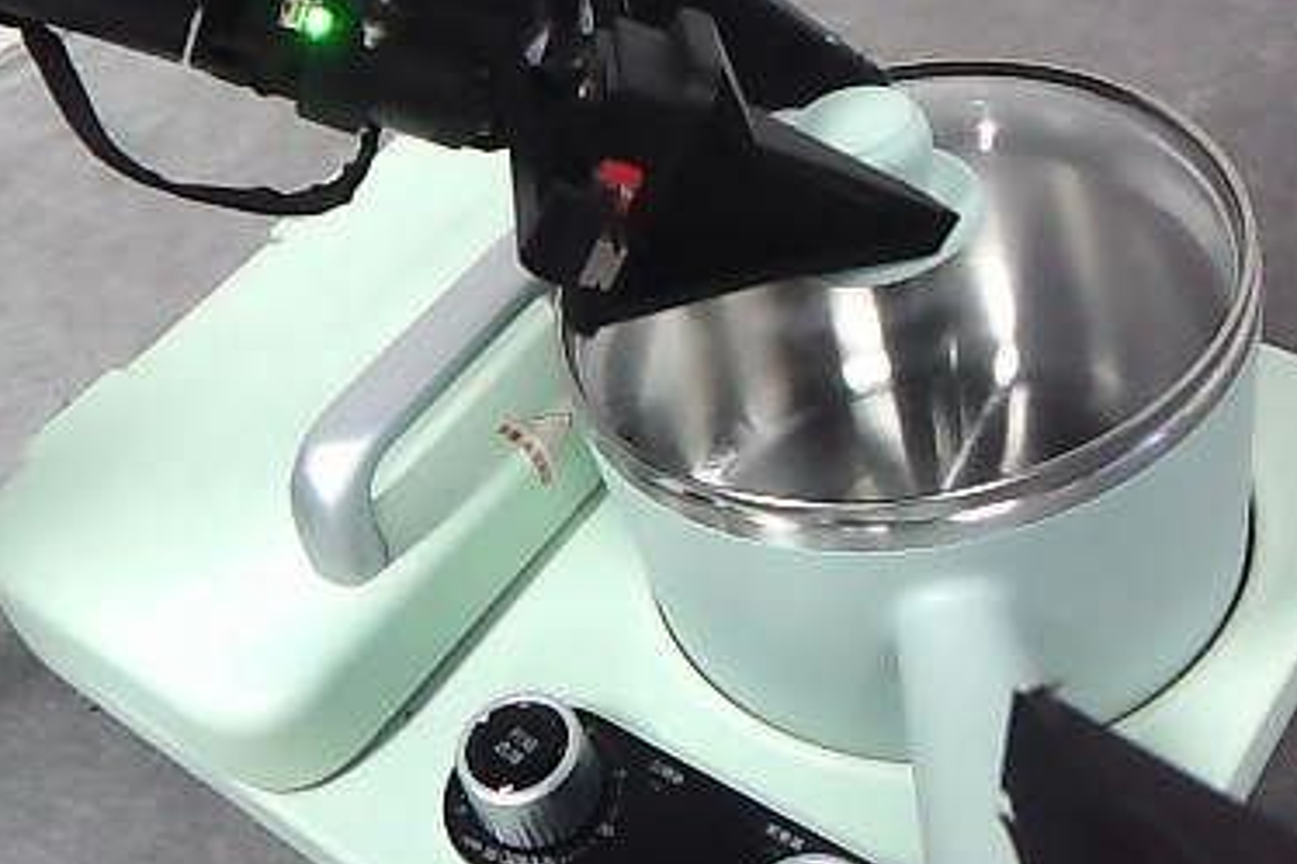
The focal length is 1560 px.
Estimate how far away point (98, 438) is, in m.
0.504
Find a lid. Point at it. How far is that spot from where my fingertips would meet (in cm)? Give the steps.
Where the fingertips would meet: pixel (473, 748), depth ≈ 12.3 cm
Lid: pixel (1121, 241), depth ≈ 35.8 cm
Forward = object depth - fingertip depth = 35.8 - 12.3 = 23.5 cm
Right of the fingertips ≈ 15.0 cm
Down from the fingertips ≈ -6.0 cm
Total distance = sqrt(forward^2 + right^2 + down^2) = sqrt(23.5^2 + 15.0^2 + (-6.0)^2) = 28.5 cm
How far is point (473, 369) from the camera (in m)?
0.443
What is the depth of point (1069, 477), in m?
0.309
